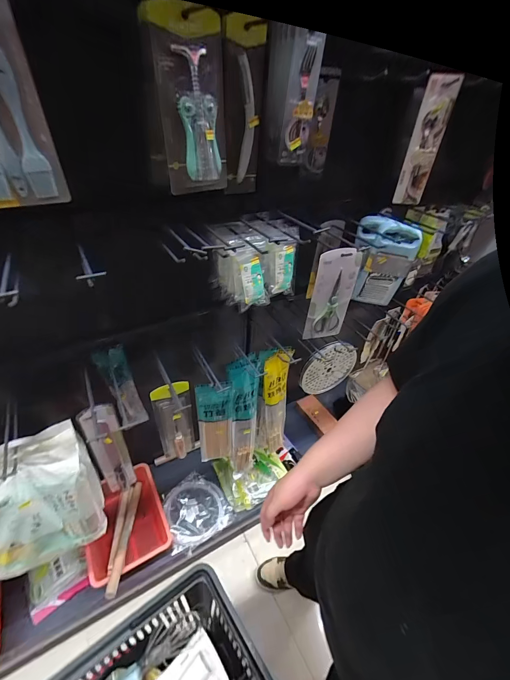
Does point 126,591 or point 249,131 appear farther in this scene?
point 126,591

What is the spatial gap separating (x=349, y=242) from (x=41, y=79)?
2.526ft

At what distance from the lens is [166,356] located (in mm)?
1277

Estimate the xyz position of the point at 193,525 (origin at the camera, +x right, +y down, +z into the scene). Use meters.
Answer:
(-0.237, 0.715, 1.202)

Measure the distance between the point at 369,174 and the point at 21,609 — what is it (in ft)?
6.04

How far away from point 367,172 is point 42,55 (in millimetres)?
940

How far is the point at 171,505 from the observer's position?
49.24 inches

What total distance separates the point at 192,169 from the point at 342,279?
0.47 meters

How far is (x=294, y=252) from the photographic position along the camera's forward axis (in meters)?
0.76

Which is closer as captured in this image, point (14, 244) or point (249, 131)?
point (249, 131)

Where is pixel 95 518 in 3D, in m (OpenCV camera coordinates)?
(-0.406, 0.455, 0.793)

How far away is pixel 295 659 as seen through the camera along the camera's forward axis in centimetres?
106.0

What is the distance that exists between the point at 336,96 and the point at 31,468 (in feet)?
3.68

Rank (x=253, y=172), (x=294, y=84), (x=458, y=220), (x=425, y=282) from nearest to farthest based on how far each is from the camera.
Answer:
(x=294, y=84) < (x=253, y=172) < (x=458, y=220) < (x=425, y=282)

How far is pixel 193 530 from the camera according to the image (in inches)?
46.51

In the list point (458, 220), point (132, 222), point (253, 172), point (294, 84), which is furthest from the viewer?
point (458, 220)

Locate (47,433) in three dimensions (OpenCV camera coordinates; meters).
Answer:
(-0.464, 0.208, 0.694)

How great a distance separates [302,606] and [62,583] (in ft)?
2.77

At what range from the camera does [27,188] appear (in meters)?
0.44

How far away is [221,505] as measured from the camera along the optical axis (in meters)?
1.25

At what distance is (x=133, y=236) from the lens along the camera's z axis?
2.458 feet

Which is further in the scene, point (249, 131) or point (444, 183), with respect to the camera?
point (444, 183)

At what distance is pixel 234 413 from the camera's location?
0.91 metres
